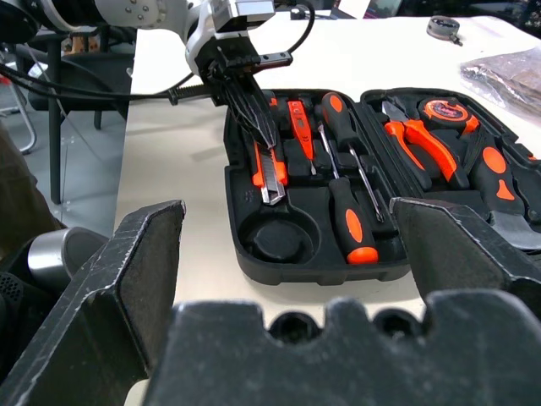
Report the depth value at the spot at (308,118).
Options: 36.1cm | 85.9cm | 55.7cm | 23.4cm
36.1cm
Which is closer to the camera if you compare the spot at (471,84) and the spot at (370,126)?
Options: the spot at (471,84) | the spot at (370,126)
the spot at (370,126)
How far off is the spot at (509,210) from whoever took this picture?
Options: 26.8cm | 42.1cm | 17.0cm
26.8cm
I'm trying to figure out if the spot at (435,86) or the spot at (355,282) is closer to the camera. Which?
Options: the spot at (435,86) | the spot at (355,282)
the spot at (355,282)
